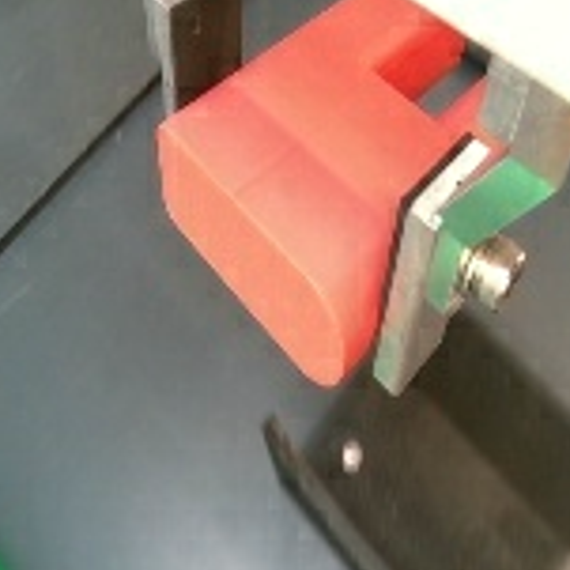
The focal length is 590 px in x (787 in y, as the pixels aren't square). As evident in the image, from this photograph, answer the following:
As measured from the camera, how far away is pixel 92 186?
384 mm

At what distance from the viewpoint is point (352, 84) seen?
0.166 metres

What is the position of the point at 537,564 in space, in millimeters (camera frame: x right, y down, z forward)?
(119, 99, 274)

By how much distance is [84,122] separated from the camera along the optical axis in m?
0.383

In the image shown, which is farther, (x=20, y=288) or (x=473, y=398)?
(x=20, y=288)

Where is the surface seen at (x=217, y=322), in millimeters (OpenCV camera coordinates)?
(-39, 17, 342)

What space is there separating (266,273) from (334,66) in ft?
0.182

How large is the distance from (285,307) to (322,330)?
1.2cm

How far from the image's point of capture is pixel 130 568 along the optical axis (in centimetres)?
29.7

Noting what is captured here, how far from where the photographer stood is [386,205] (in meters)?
0.142

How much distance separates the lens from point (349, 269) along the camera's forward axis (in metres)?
0.135

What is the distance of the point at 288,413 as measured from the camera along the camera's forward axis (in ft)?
1.044

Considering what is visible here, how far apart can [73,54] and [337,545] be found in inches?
10.78

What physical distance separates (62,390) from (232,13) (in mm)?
232

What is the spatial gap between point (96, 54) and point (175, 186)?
0.257 m

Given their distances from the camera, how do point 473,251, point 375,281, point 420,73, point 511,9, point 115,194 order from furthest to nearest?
point 115,194, point 420,73, point 375,281, point 473,251, point 511,9

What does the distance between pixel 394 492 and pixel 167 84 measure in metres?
0.196

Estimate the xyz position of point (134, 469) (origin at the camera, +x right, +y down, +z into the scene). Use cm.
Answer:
(-8.3, 7.6, 31.5)

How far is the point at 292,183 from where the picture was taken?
0.145 metres

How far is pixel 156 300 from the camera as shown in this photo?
0.351 meters

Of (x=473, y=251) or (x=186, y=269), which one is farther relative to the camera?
(x=186, y=269)

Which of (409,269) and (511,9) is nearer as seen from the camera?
(511,9)

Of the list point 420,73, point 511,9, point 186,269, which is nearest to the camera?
point 511,9
